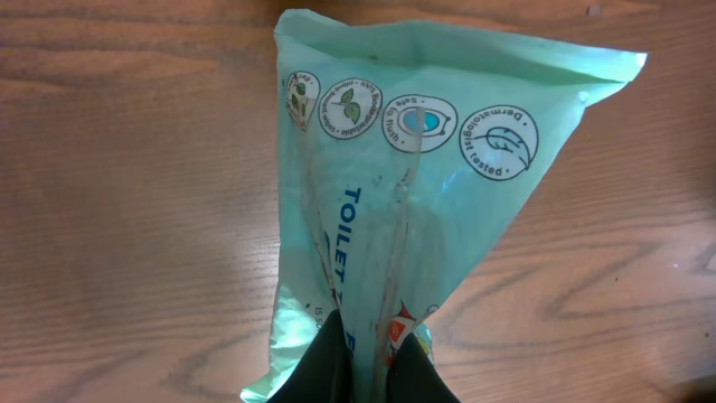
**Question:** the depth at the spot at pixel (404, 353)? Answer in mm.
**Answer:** 70 millimeters

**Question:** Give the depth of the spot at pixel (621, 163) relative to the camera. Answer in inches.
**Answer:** 10.8 inches

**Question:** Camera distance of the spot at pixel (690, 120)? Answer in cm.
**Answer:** 27.1 centimeters

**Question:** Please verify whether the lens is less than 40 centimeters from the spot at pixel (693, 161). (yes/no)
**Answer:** Yes

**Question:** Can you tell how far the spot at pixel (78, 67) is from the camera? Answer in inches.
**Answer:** 8.0 inches

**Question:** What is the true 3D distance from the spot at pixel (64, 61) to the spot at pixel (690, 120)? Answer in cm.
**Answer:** 42.1 centimeters

